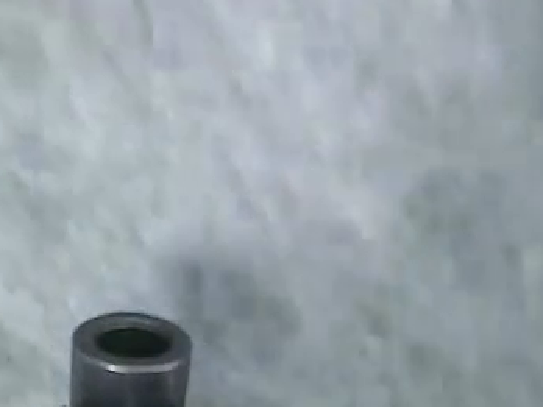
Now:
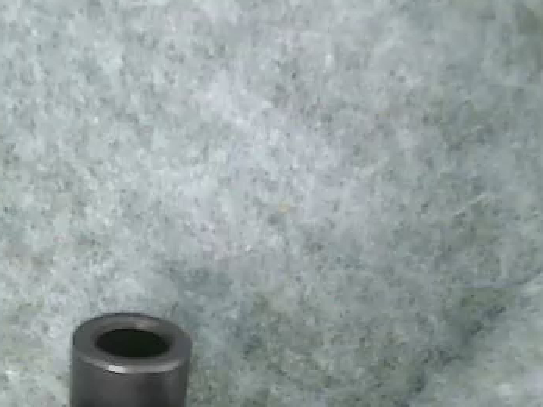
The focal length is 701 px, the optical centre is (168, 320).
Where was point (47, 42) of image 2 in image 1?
[188, 137]
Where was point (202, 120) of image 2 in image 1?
[325, 234]
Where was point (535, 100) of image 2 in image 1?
out of view
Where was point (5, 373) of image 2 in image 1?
out of view
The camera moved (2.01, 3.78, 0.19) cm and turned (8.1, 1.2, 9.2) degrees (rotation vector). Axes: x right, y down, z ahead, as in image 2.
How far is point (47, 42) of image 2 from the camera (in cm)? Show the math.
Same point in image 1: (188, 137)
Lens distortion: small
Without the rotation = (188, 137) rotated by (-8.1, -1.2, -9.2) degrees = (152, 240)
Disparity in y = 240 - 42 = 198 px
Pixels from centre = 240 - 320 = -80 px
Depth = (focal length * move down - pixels from centre * move ahead) / disparity = (701 * 3.78 - (-80) * 0.19) / 198 = (2649.78 - (-15.2)) / 198 = 2664.98 / 198 = 13.5 cm
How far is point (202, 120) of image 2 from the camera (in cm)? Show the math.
Same point in image 1: (325, 234)
Lens distortion: small
Without the rotation = (325, 234) rotated by (-8.1, -1.2, -9.2) degrees = (301, 311)
Disparity in y = 311 - 120 = 191 px
Pixels from centre = 311 - 320 = -9 px
Depth = (focal length * move down - pixels from centre * move ahead) / disparity = (701 * 3.78 - (-9) * 0.19) / 191 = (2649.78 - (-1.71)) / 191 = 2651.49 / 191 = 13.9 cm
